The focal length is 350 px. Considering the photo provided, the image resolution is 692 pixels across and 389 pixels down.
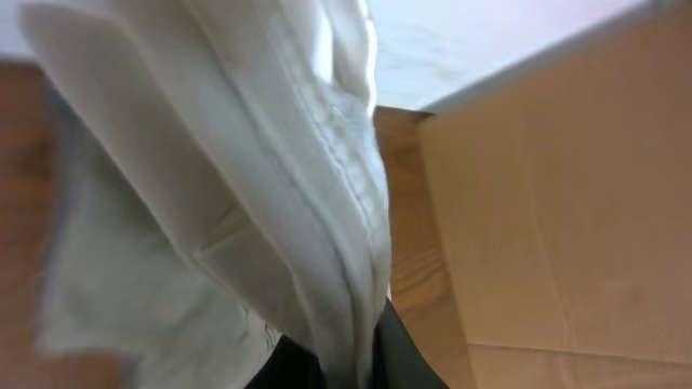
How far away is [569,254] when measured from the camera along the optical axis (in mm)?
481

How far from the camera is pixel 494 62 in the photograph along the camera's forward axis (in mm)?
499

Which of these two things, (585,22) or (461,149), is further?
(461,149)

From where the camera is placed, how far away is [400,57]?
16.82 inches

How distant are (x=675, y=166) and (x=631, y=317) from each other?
0.191 m

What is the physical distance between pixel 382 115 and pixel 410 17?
26.9 centimetres

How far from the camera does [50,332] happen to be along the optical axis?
0.895 ft

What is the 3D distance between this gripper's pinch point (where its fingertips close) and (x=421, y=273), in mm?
503

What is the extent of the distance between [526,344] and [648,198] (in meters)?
0.267

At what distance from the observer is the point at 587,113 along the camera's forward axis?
1.498ft

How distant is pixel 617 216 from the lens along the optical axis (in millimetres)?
439

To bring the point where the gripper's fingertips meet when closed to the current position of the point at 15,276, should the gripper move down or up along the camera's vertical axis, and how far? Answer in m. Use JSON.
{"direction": "down", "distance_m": 0.030}

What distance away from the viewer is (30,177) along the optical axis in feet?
0.945

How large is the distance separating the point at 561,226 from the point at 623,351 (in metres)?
0.171

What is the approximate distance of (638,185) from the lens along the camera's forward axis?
0.422 m

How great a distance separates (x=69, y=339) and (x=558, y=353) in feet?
1.919

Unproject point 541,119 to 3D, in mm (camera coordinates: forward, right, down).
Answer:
(498, 283, -105)

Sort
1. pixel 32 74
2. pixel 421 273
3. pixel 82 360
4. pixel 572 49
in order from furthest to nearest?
1. pixel 421 273
2. pixel 572 49
3. pixel 32 74
4. pixel 82 360

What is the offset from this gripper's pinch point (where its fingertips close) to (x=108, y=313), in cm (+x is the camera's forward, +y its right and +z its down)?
(19.7, -19.6, 6.7)

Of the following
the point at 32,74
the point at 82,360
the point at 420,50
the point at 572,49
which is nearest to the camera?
the point at 82,360

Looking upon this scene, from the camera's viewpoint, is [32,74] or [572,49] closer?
[32,74]

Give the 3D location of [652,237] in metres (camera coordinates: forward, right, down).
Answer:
(0.416, 0.371, 0.053)

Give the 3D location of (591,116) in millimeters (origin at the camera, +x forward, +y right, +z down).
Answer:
(453, 325, -100)

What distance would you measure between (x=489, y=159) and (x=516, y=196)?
0.234 ft

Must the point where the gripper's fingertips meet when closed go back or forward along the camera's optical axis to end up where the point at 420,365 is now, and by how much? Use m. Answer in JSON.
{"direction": "back", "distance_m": 0.036}

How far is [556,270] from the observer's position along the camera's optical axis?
49.4cm

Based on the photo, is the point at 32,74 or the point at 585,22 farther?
the point at 585,22
